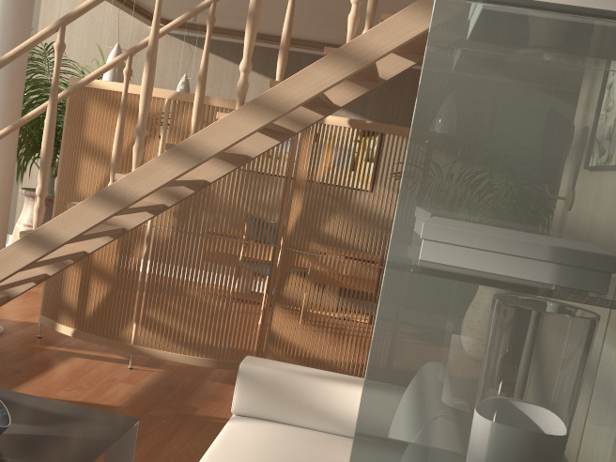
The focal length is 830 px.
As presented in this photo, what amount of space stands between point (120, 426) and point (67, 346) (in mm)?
2205

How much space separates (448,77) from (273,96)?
2641mm

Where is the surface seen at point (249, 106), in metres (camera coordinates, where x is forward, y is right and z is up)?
(3.57, -0.25, 0.53)

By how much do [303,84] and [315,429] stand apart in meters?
1.43

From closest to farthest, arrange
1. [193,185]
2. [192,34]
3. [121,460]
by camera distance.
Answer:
[121,460], [193,185], [192,34]

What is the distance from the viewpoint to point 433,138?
38.1 inches

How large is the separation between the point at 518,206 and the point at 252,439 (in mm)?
2102

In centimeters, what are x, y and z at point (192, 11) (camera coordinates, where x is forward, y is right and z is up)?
(452, -62, 118)

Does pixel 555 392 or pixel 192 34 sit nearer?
pixel 555 392

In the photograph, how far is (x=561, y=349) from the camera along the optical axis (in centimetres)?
97

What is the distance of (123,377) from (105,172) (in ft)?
3.94

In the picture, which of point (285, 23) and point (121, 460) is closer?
point (121, 460)

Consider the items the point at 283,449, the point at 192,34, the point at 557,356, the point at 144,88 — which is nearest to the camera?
the point at 557,356

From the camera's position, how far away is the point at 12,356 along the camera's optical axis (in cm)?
470

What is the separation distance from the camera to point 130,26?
822cm

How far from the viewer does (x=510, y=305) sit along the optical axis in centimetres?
97

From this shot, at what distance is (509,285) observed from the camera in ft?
3.18

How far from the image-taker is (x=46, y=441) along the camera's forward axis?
277 cm

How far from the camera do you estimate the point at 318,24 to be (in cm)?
696

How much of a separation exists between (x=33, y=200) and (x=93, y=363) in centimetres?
275

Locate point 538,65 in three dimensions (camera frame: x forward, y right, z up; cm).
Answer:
(95, 26, 18)

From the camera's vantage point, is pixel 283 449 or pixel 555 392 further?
pixel 283 449

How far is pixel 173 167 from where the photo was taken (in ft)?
11.9
